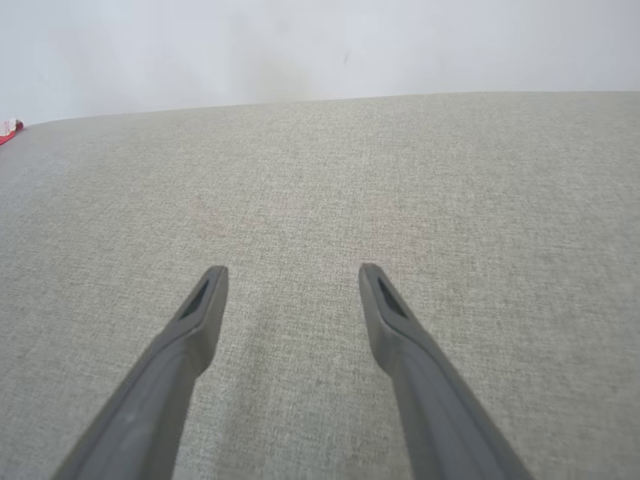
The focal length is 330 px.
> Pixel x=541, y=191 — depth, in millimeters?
187mm.
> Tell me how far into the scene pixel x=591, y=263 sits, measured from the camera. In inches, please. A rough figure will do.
6in.
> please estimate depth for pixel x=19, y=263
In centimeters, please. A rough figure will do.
19cm.
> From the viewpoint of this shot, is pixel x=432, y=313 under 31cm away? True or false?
True.
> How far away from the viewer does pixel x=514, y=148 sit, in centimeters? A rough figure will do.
22cm.
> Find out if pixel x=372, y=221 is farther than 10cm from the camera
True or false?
True.
